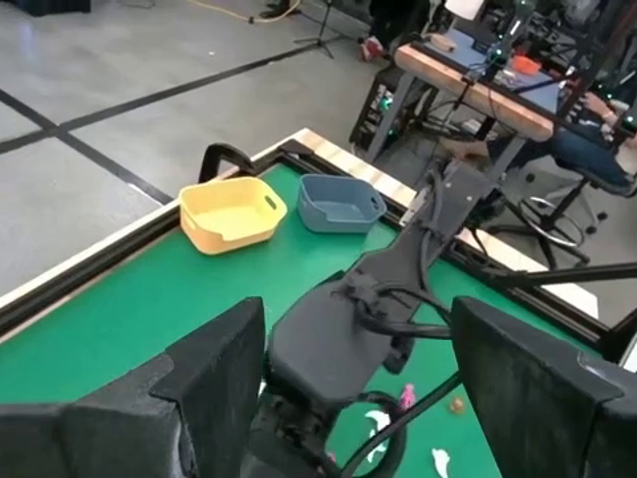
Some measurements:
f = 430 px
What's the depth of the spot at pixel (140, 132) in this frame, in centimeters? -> approximately 246.1 centimeters
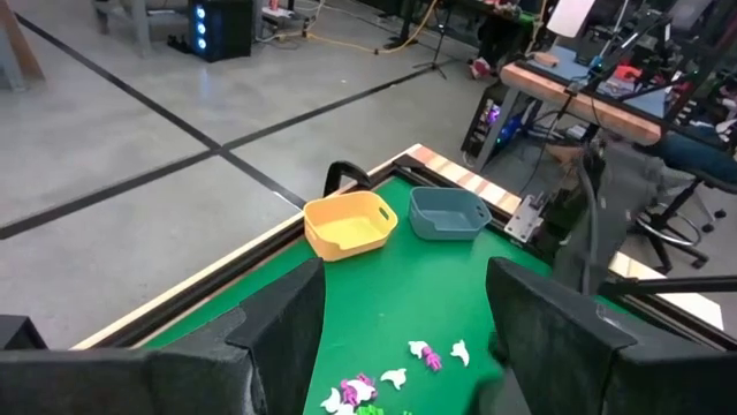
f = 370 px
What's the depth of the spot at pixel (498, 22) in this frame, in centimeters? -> approximately 447.0 centimeters
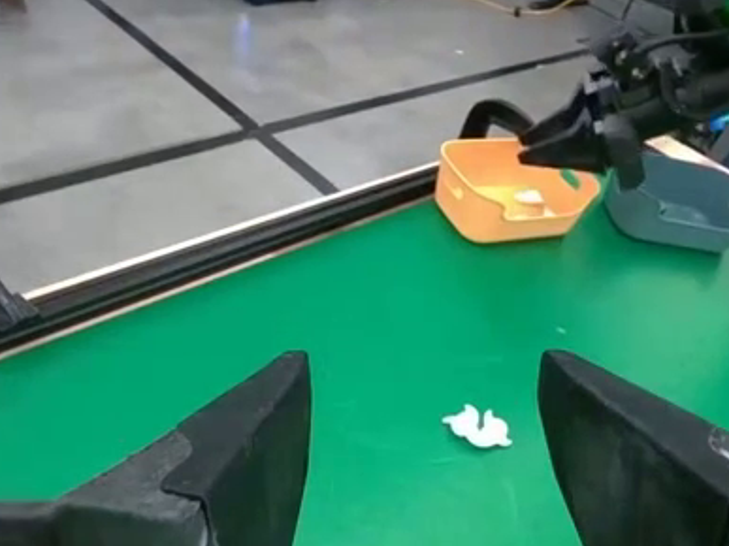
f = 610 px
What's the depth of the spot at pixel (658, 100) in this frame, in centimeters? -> approximately 51.7 centimeters
